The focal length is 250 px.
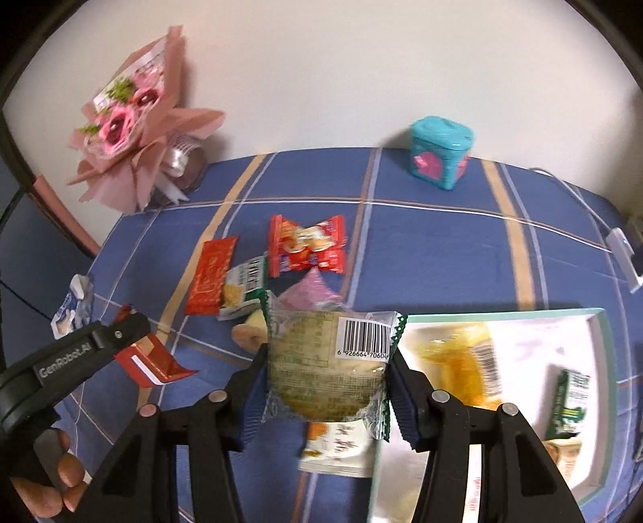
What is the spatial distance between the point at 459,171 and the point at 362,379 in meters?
0.326

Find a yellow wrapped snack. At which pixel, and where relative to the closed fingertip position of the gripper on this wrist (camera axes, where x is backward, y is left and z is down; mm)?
(462,362), offset (-31, -103, 24)

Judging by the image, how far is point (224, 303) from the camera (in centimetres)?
25.8

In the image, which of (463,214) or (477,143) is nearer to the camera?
(463,214)

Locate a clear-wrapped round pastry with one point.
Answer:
(322, 374)

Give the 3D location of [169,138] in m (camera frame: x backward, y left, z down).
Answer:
(-0.281, 0.245, -0.227)

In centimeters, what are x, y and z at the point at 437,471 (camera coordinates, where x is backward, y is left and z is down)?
(-4.4, -2.8, 4.8)

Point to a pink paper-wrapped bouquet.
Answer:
(133, 125)

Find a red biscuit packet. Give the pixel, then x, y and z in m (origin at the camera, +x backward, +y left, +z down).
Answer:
[308, 246], at (-0.257, 0.018, -0.039)

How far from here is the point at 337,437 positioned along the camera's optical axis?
6.89 inches

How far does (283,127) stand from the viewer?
39.2cm

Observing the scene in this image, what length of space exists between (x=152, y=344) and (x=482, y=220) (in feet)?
1.238

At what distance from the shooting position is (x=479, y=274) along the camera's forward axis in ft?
0.777

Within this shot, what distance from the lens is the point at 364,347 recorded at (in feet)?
0.330

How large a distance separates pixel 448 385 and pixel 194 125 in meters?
0.463

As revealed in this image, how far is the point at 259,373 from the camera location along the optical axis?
0.093 metres

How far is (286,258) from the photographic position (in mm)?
262

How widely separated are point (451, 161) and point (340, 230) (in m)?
0.179

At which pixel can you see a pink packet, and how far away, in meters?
(312,292), 0.227 meters

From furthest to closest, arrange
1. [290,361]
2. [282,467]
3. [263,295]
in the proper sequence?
[282,467] → [263,295] → [290,361]

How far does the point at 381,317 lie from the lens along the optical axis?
0.359ft

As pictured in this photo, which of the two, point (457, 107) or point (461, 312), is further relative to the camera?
point (457, 107)

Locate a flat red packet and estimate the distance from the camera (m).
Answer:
(211,276), 0.291 m
